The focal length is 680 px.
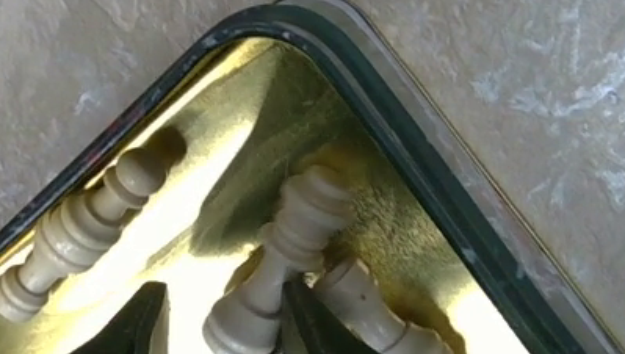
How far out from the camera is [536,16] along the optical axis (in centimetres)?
13.8

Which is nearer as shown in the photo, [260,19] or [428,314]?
[260,19]

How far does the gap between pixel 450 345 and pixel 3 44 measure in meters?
0.126

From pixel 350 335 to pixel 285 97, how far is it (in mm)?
58

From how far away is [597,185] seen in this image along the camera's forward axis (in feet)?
0.479

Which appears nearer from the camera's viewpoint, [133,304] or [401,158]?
[401,158]

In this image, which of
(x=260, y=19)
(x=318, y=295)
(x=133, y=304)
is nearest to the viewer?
(x=260, y=19)

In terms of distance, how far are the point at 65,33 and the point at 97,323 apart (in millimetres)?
75

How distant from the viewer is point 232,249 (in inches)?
6.32

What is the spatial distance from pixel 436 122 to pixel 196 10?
0.056 m

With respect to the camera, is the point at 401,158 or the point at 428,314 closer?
the point at 401,158

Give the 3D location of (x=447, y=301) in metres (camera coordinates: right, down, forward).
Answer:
(0.030, 0.028, 0.155)

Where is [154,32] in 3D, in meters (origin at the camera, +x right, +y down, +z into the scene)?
(-0.035, -0.032, 0.151)

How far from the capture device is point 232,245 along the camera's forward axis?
0.526 ft

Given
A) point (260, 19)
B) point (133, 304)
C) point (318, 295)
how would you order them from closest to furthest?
1. point (260, 19)
2. point (133, 304)
3. point (318, 295)

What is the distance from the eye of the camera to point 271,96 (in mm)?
147

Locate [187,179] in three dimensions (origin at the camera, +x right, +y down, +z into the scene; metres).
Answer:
(-0.029, 0.001, 0.157)

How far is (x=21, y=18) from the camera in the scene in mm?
154

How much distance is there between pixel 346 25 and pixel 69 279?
96mm

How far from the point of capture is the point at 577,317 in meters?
0.139

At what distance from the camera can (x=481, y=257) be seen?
99 millimetres

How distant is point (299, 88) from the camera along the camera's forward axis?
14.6cm
